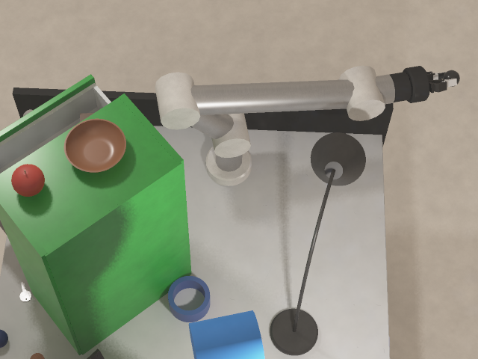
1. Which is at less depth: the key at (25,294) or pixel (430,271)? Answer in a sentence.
Out of the key at (25,294) and pixel (430,271), closest to the camera is the key at (25,294).
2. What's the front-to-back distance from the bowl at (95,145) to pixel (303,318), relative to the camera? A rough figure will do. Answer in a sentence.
The distance from the camera to pixel (303,318) exceeds that to the bowl at (95,145) by 0.4m.
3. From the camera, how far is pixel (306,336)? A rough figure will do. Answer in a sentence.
Pixel (306,336) sits 2.4m from the camera.
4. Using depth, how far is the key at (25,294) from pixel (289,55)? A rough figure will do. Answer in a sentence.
Pixel (289,55) lies at a distance from the key at (25,294) of about 1.5m.
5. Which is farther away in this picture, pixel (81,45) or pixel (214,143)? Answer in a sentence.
Between pixel (81,45) and pixel (214,143), the one lying at greater depth is pixel (81,45).
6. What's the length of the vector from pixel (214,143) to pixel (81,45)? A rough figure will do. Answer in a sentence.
The real-world distance between pixel (214,143) and pixel (81,45) is approximately 1.3m.
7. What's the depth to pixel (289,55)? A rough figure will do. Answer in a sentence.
Looking through the camera, pixel (289,55) is about 3.6m away.
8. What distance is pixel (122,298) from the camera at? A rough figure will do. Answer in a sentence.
The range from the camera to pixel (122,298) is 2.3m.
